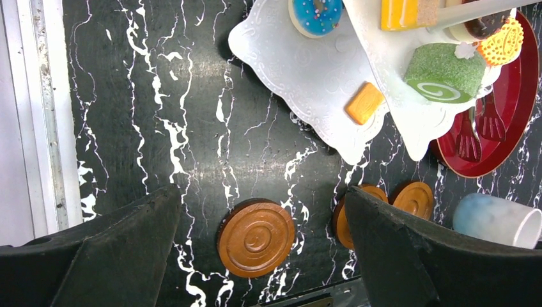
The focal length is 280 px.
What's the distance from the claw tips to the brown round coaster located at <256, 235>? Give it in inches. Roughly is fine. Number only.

10

